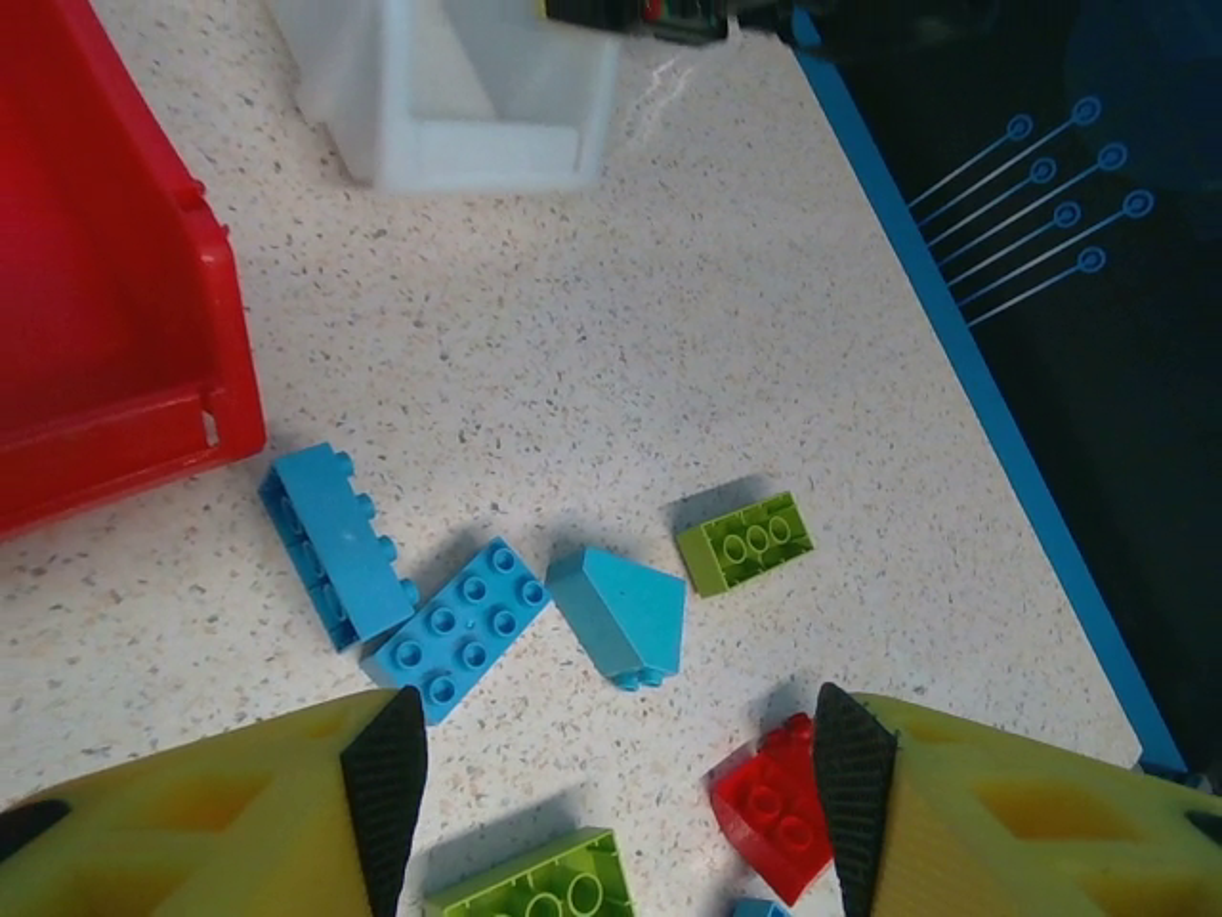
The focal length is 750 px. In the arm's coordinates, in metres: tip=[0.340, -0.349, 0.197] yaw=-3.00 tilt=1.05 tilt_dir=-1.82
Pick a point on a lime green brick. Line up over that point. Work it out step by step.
Lime green brick: pixel (739, 545)
Going straight down, the gripper lands at: (300, 782)
Offset right in the image ≈ 0.167 m
Offset up in the image ≈ 0.104 m
Image right, in the arm's axes = (cos(yaw), sin(yaw)) = (cos(-3.00), sin(-3.00)) = (-0.990, -0.141)
Image up, in the arm's axes = (-sin(yaw), cos(yaw)) = (0.141, -0.990)
Move = offset right · image right + offset up · image up = 0.167 · (-0.990, -0.141) + 0.104 · (0.141, -0.990) = (-0.151, -0.127) m
Goal = tip + move = (0.340, -0.349) + (-0.151, -0.127) = (0.189, -0.476) m
Length of the move = √((-0.151)² + (-0.127)²) = 0.197 m
Lined up already (within 0.02 m)? 0.197 ≥ 0.02, so no
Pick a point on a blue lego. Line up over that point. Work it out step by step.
Blue lego: pixel (340, 562)
Going straight down, the gripper lands at: (300, 782)
Offset right in the image ≈ -0.006 m, after correcting for the viewing angle (in raw pixels, the point is right of the landing spot)
Offset up in the image ≈ 0.062 m
Image right, in the arm's axes = (cos(yaw), sin(yaw)) = (cos(-3.00), sin(-3.00)) = (-0.990, -0.141)
Image up, in the arm's axes = (-sin(yaw), cos(yaw)) = (0.141, -0.990)
Move = offset right · image right + offset up · image up = -0.006 · (-0.990, -0.141) + 0.062 · (0.141, -0.990) = (0.015, -0.061) m
Goal = tip + move = (0.340, -0.349) + (0.015, -0.061) = (0.355, -0.410) m
Length of the move = √(0.015² + (-0.061)²) = 0.063 m
Lined up already (within 0.02 m)? 0.063 ≥ 0.02, so no
